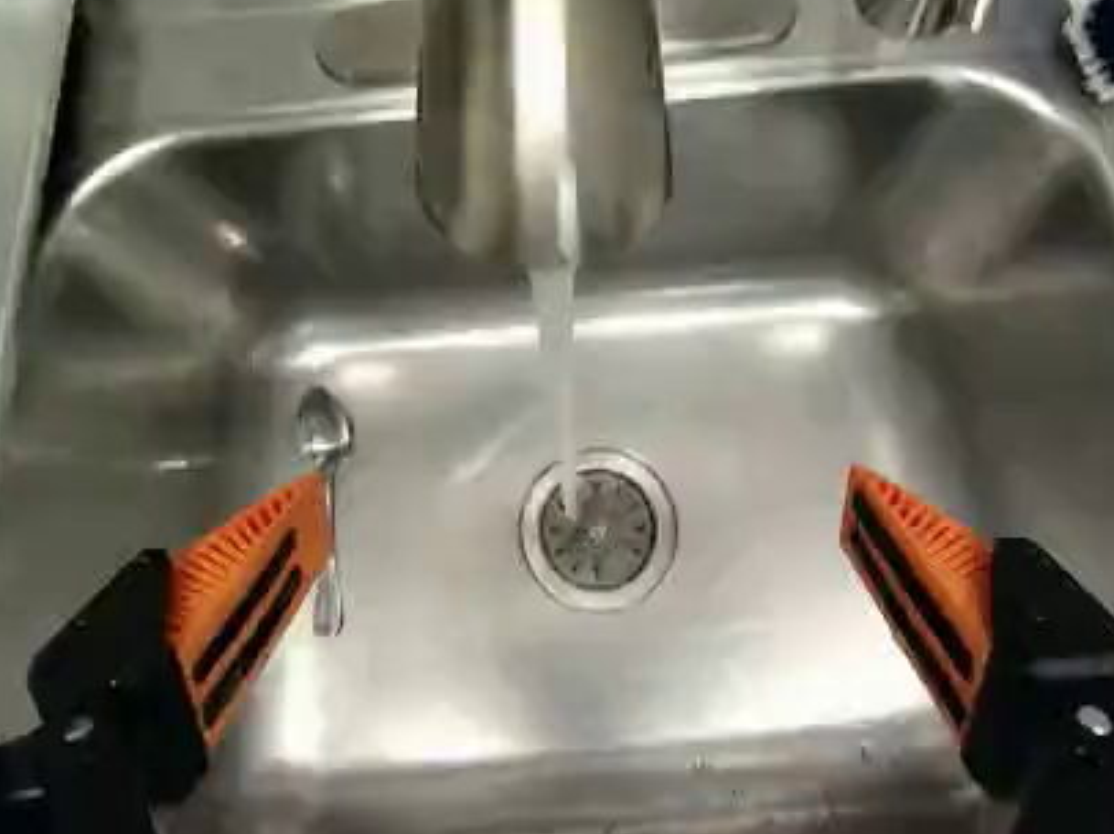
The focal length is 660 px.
open gripper how much for the round drain? Use a full sentence.

The breadth of the round drain is about 110 mm.

